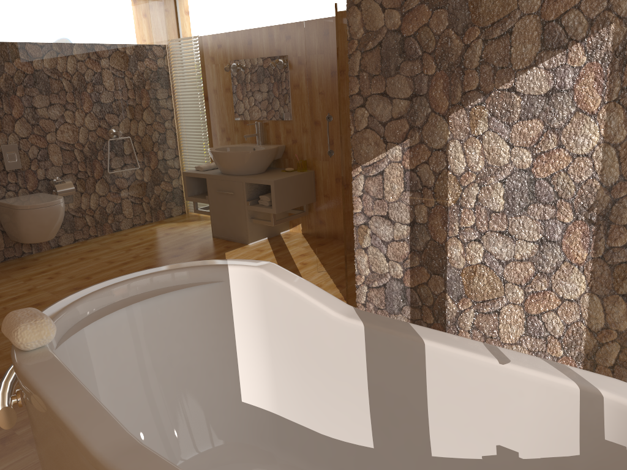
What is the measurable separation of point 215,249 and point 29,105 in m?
1.92

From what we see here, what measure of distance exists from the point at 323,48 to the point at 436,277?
1644mm

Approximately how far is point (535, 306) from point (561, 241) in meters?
0.31

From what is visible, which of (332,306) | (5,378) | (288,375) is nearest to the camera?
(5,378)

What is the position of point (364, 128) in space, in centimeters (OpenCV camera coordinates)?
(25, -52, 265)

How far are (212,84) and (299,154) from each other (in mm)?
1196

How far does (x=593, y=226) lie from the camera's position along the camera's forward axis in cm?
210

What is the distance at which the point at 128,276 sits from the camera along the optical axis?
1.82m

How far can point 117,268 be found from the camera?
4120 mm

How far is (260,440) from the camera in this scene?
189 cm

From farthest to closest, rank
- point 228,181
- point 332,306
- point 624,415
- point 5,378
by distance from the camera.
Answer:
point 228,181 → point 332,306 → point 5,378 → point 624,415

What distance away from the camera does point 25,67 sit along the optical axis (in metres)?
4.36

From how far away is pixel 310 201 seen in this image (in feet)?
15.0

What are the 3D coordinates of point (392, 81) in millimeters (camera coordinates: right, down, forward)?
(361, -707, 2494)

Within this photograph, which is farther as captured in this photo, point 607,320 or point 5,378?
point 607,320

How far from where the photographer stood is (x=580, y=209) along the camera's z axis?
2110 millimetres

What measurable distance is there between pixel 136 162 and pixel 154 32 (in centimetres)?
127

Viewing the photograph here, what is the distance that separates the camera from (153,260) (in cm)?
428

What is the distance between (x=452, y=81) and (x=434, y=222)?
635 millimetres

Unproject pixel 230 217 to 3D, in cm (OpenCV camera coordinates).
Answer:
(-71, -15, 462)

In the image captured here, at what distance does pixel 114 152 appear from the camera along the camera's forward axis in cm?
505

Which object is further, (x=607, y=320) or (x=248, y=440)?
(x=607, y=320)

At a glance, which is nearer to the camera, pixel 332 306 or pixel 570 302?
pixel 332 306
